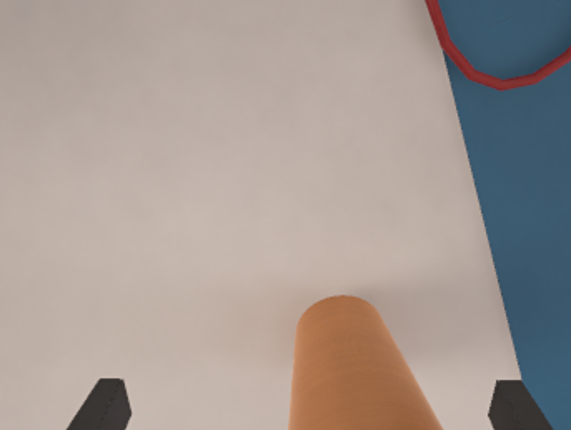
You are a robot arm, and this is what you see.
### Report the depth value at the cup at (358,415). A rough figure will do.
~6 inches.

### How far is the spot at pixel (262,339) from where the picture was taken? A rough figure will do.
~10 inches.

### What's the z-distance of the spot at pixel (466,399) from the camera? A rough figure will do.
~11 inches.

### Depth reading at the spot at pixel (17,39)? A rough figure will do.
~8 inches.

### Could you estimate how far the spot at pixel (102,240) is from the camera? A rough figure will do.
~9 inches.

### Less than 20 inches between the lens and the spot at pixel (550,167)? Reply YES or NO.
YES.

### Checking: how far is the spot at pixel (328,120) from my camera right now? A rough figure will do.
~9 inches.

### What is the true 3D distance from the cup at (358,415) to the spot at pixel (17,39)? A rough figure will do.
~7 inches.

